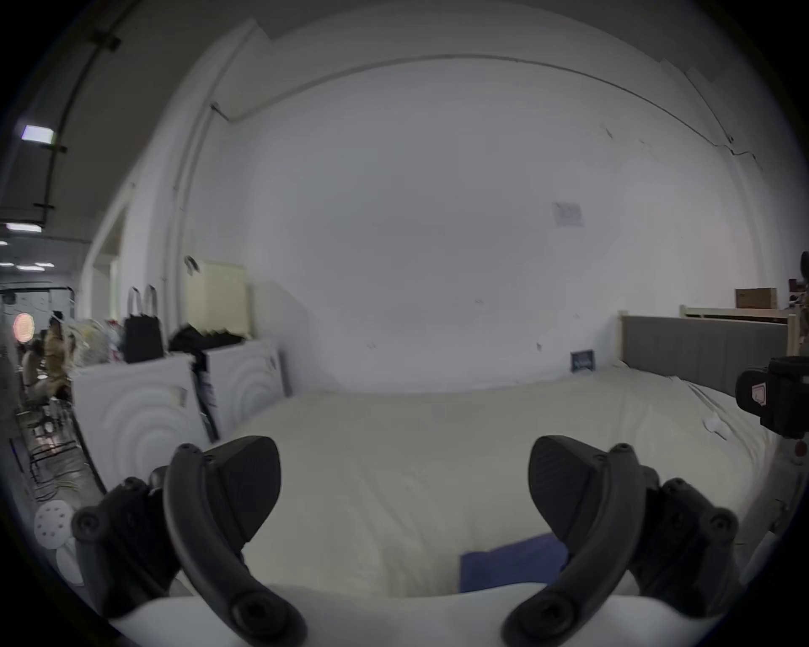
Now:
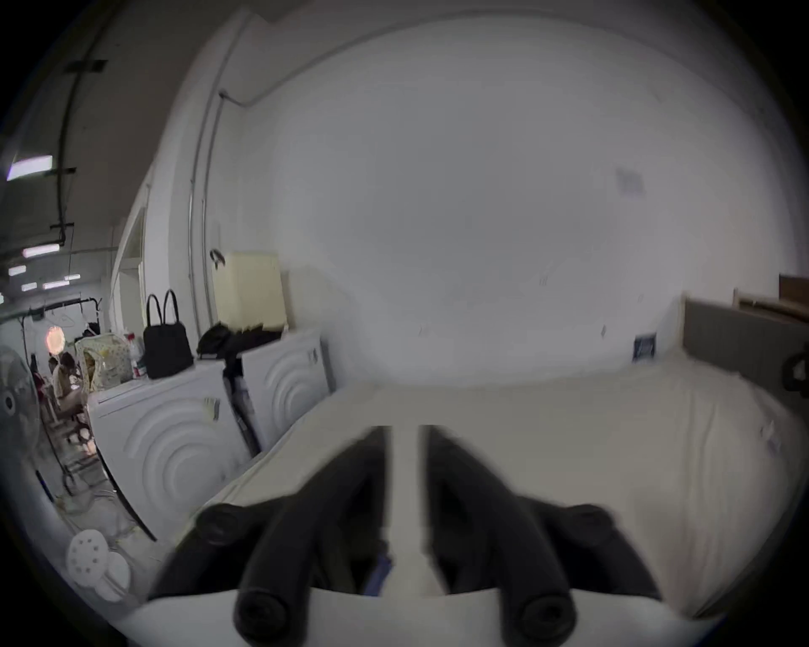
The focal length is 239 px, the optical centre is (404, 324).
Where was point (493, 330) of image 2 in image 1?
[435, 344]
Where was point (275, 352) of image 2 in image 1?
[237, 355]
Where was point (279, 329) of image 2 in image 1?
[242, 335]
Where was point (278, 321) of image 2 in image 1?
[241, 329]
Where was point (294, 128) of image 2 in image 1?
[273, 149]
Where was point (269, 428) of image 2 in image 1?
[228, 421]
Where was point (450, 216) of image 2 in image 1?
[401, 242]
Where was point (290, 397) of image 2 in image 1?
[249, 398]
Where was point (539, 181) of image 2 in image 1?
[483, 213]
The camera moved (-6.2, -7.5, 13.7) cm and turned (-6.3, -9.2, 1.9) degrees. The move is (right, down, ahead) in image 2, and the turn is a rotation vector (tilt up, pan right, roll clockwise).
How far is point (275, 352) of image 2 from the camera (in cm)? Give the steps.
Same point in image 1: (237, 355)
Lens distortion: too large to triangulate
Depth ≈ 102.2 cm
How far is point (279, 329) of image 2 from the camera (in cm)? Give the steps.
Same point in image 1: (242, 335)
Lens distortion: too large to triangulate
Depth ≈ 135.2 cm
